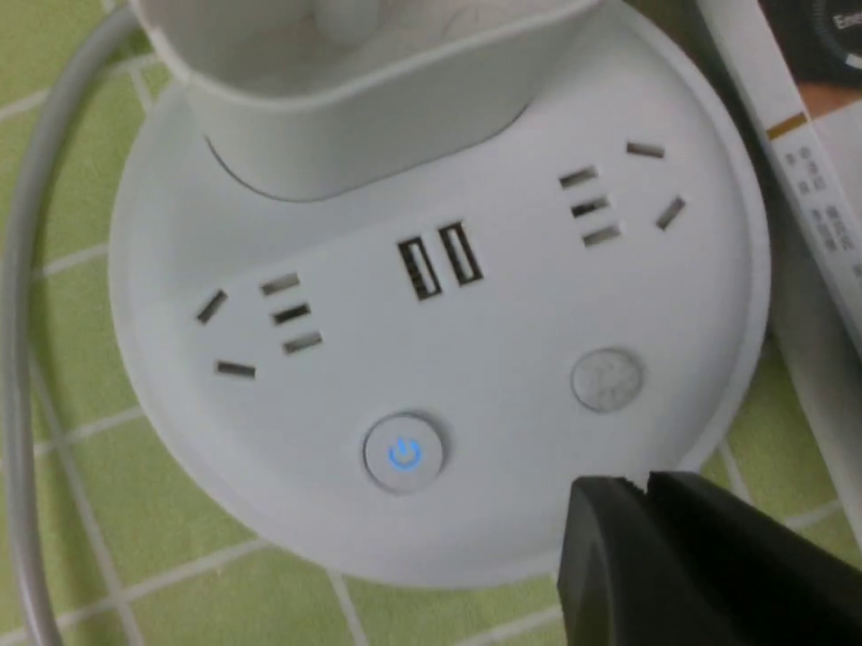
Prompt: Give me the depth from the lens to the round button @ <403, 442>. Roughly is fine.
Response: Approximately 6 inches

